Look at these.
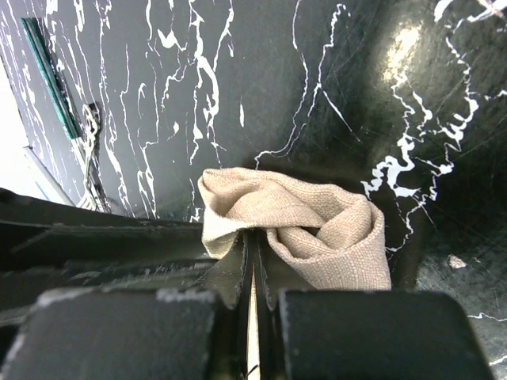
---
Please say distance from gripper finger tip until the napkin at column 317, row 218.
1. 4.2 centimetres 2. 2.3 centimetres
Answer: 1
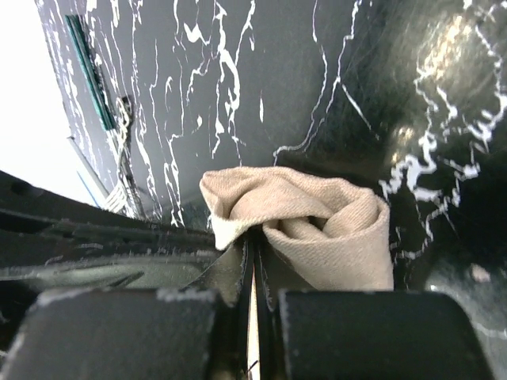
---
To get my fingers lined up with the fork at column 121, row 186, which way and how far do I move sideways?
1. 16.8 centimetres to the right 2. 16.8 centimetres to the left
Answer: 2
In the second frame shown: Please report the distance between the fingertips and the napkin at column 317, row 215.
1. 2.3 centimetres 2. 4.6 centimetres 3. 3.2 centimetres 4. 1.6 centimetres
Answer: 2
